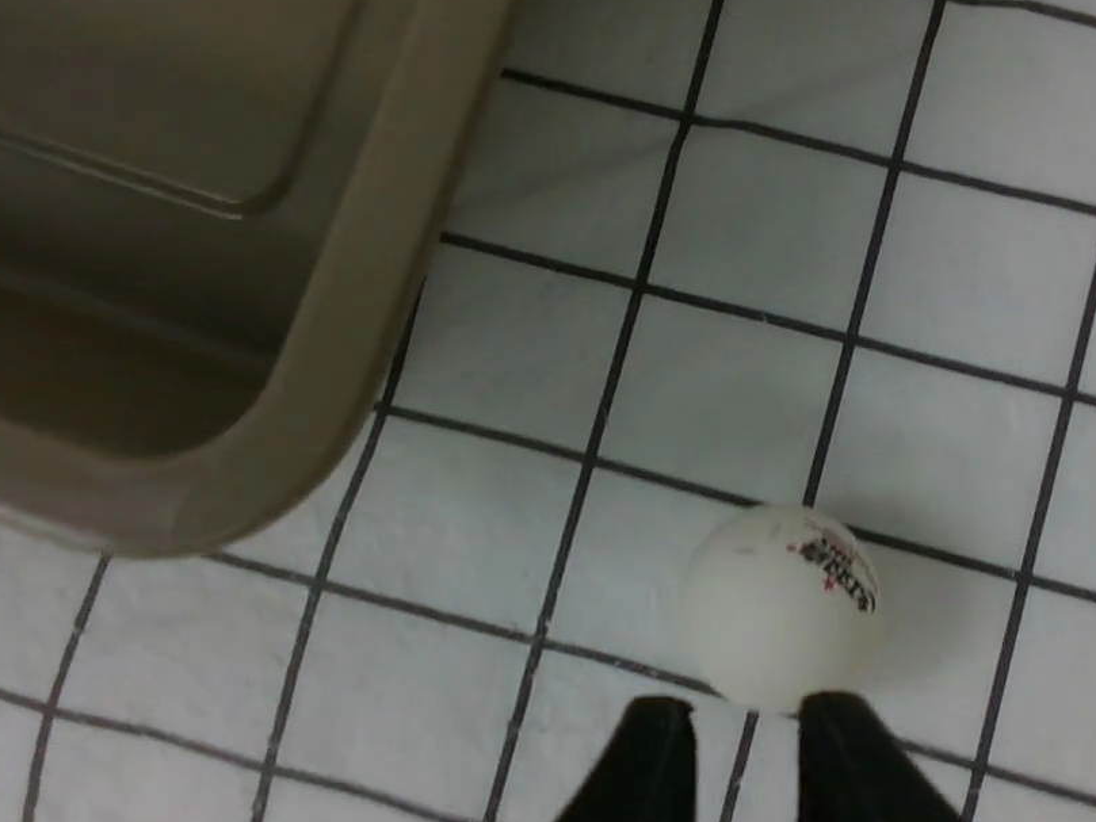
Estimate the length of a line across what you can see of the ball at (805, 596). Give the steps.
True span: about 4.0 cm
Edges: (686, 643), (875, 570)
Span in the image = sqrt((875 - 686)^2 + (643 - 570)^2) = 203 px
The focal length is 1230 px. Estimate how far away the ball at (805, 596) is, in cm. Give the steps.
Depth = focal length * true span / span in the image = 1230 * 4.0 / 203 = 24.2 cm
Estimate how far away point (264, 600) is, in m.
0.274
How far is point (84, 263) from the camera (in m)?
0.285
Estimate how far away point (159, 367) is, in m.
0.265
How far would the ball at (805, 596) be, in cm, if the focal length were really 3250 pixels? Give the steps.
Depth = focal length * true span / span in the image = 3250 * 4.0 / 203 = 64.0 cm
